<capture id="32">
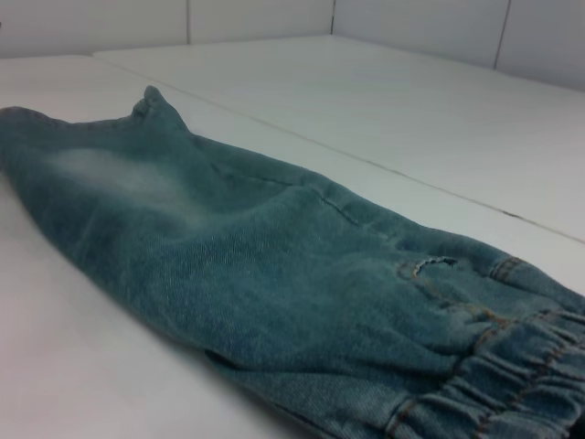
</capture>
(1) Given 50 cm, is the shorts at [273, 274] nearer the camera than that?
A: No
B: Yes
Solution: B
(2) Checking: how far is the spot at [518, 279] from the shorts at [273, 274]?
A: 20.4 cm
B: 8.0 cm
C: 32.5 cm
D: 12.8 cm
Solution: D
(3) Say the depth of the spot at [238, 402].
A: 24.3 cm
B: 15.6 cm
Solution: A
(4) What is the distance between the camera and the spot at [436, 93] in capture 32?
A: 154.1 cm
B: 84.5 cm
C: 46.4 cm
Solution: B
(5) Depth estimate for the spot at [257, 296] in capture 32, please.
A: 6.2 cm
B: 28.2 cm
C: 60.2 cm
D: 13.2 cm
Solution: B
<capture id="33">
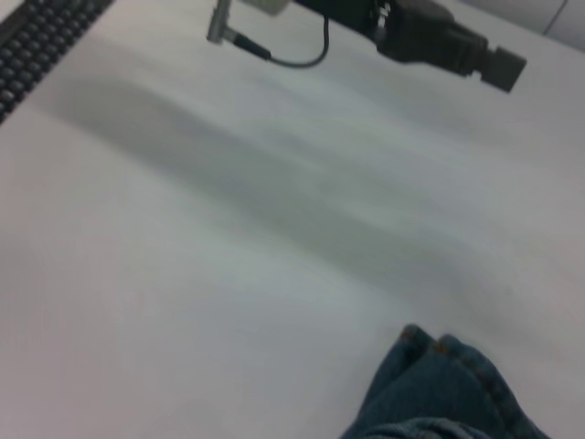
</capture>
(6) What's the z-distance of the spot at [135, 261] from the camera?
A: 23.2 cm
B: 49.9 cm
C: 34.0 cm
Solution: C
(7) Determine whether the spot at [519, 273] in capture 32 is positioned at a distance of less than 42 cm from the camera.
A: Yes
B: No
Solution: A
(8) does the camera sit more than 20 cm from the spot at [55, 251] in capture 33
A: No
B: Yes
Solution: B
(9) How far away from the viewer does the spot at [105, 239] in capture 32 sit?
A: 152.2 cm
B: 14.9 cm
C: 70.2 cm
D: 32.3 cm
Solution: D
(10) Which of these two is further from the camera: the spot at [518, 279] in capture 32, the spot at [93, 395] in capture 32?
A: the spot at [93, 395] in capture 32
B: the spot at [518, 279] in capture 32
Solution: B
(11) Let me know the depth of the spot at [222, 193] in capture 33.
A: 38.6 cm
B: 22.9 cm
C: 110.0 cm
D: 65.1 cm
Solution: A
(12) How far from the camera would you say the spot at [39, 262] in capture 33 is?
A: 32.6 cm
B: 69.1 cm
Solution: A
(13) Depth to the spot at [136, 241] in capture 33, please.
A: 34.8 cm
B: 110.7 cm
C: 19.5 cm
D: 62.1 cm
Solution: A
